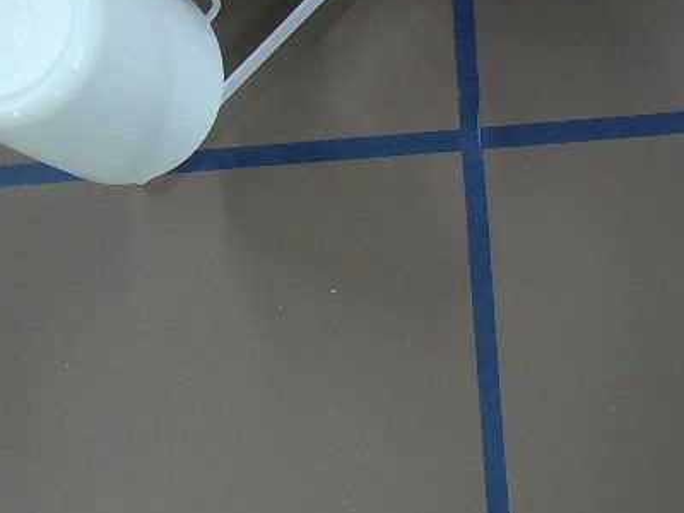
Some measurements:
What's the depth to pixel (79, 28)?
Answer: approx. 0.229 metres
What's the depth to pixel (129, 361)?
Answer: approx. 0.410 metres
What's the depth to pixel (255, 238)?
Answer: approx. 0.408 metres
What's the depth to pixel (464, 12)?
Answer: approx. 0.401 metres
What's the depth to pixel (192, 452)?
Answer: approx. 0.403 metres
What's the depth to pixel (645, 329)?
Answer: approx. 0.377 metres
